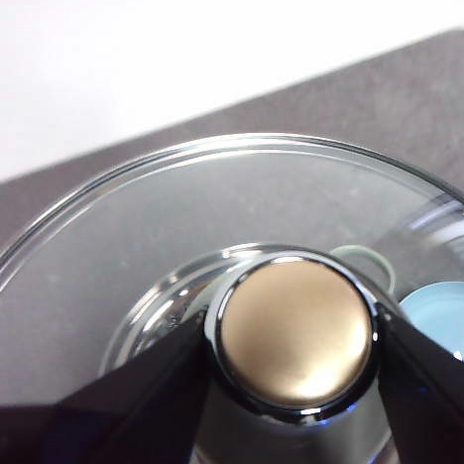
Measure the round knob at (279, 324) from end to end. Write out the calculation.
Physical size ≈ 3.5 cm
Endpoints: (228, 299), (363, 366)
Size in pixels = √((363 - 228)² + (366 - 299)²) = 151 px
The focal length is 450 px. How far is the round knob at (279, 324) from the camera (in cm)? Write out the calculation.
Depth = focal length × physical size / size in pixels = 450 × 3.5 / 151 = 10.4 cm
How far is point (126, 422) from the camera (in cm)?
7.8
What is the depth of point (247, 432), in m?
0.112
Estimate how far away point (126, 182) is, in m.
0.205
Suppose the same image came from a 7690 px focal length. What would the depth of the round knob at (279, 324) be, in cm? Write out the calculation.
Depth = focal length × physical size / size in pixels = 7690 × 3.5 / 151 = 178.2 cm
